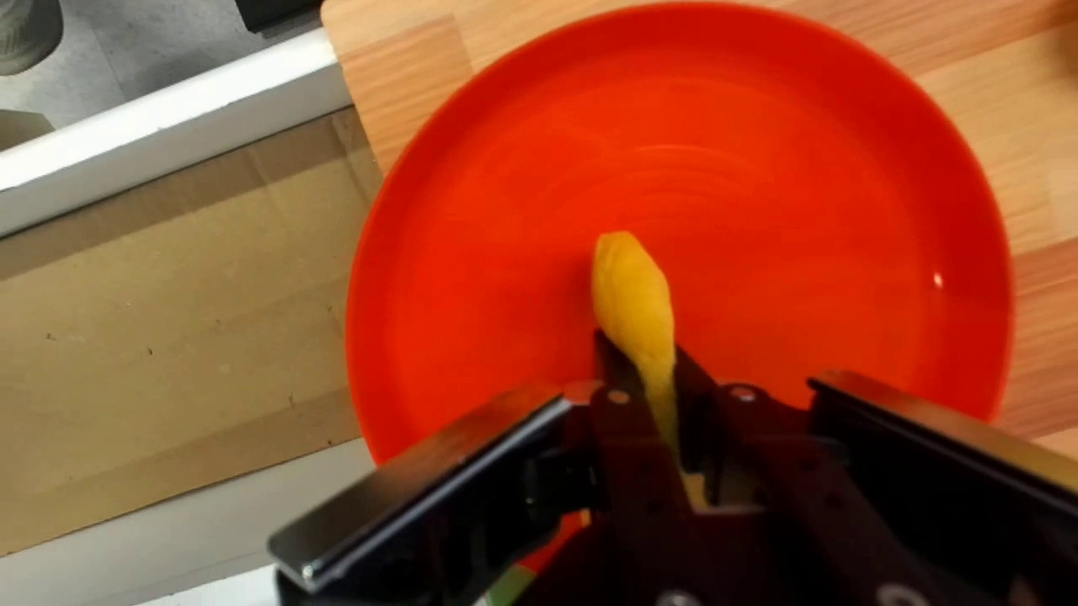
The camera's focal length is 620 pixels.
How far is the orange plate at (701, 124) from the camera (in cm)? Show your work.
Actual size: about 16.7 cm
Opposite edges: (360, 244), (993, 200)
Size in pixels = sqrt((993 - 360)^2 + (244 - 200)^2) = 635 px
Distance from the camera = focal length * actual size / size in pixels = 620 * 16.7 / 635 = 16.3 cm
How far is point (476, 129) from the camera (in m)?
0.17
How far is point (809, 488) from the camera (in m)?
0.09
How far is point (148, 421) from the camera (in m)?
0.32
